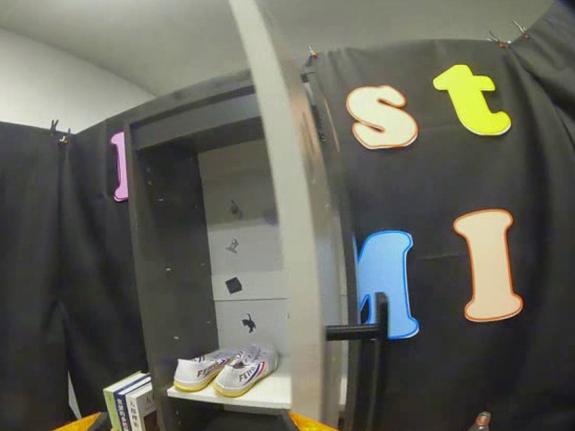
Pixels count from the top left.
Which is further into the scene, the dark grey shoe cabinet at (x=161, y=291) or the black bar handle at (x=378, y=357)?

black bar handle

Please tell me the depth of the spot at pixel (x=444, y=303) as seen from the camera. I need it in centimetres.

78

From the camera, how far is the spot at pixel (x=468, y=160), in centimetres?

83

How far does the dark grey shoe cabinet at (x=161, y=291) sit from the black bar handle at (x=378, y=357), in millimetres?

547

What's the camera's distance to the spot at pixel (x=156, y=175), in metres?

0.66

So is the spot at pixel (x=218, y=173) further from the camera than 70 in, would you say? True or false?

False.

